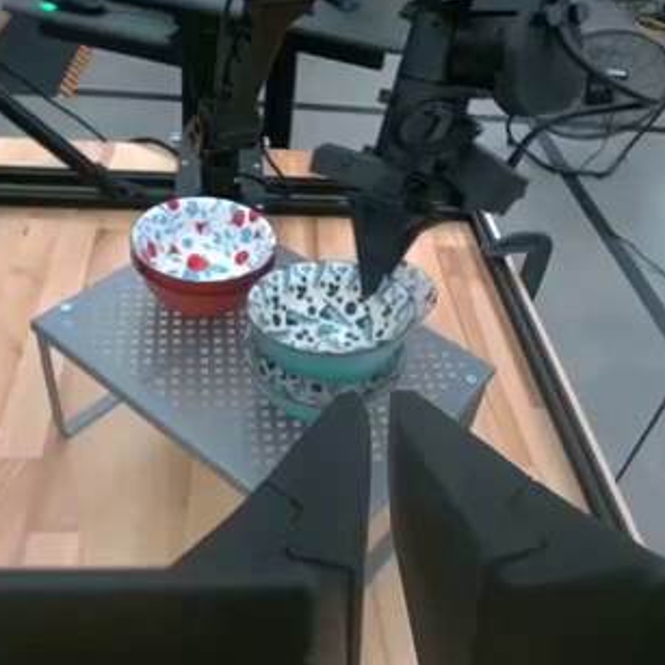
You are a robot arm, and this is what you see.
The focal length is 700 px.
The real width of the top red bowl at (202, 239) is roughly 4.6 inches.
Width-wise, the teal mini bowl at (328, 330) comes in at 4.7 inches.
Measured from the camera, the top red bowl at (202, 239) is 23.2 inches away.
